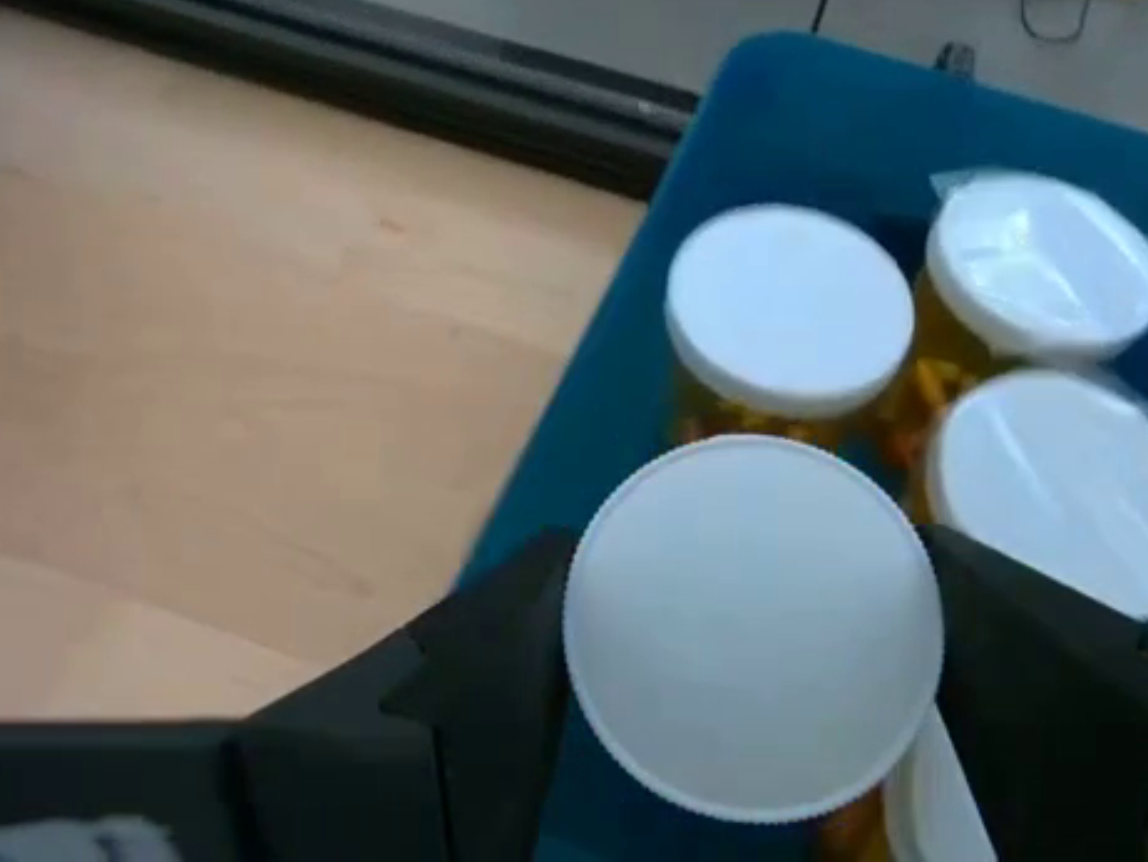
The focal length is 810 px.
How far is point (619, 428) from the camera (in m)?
0.152
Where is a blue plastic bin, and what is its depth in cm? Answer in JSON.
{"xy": [833, 125], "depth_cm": 18.4}
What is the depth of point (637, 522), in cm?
9.7
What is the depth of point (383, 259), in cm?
22.7
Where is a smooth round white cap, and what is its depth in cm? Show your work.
Location: (754, 634)
Opposite edges: (565, 628), (940, 628)
Size in pixels = 940 − 565 = 375 px
Actual size ≈ 4.4 cm
Distance = focal length × actual size / size in pixels = 810 × 4.4 / 375 = 9.5 cm
